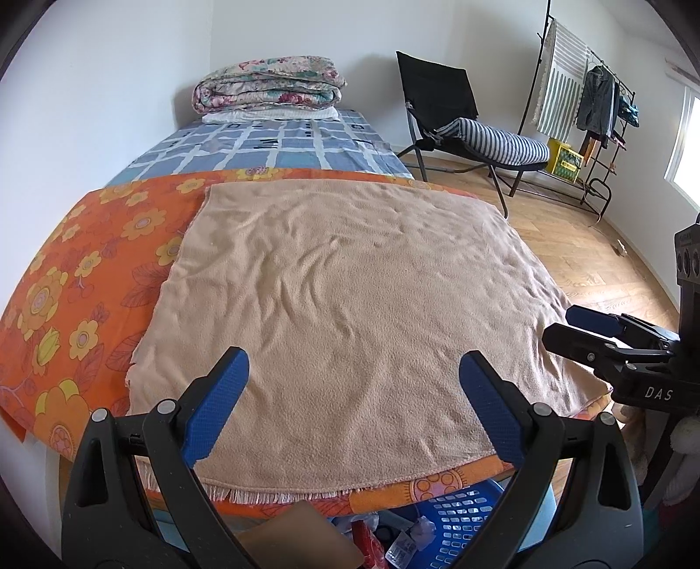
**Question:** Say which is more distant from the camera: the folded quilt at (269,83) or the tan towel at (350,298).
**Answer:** folded quilt

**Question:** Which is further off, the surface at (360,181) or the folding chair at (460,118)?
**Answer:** folding chair at (460,118)

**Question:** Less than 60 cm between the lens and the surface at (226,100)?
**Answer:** No.

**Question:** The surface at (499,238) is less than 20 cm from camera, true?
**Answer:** No.

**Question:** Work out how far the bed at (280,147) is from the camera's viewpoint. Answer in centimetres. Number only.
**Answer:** 78.1

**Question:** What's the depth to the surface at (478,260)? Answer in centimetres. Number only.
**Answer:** 41.6

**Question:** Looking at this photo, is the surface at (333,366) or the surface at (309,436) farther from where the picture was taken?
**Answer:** surface at (333,366)

